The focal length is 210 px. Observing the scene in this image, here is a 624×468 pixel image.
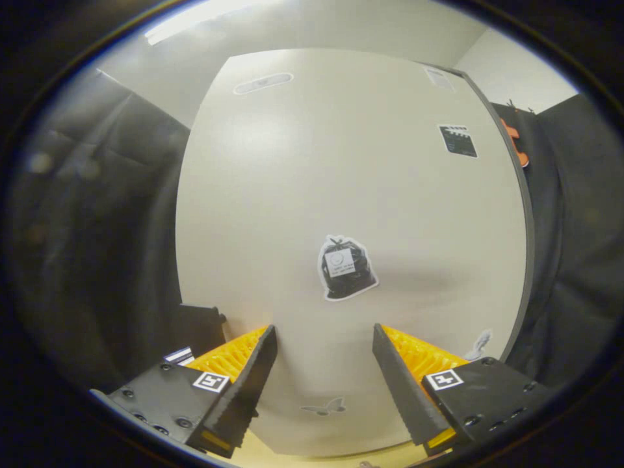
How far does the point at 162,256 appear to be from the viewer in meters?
0.651

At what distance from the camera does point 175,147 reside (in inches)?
28.39

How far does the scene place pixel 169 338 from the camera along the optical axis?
0.574 m

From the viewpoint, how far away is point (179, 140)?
73.8cm

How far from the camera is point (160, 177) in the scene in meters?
0.655

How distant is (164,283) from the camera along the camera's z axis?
0.633 m
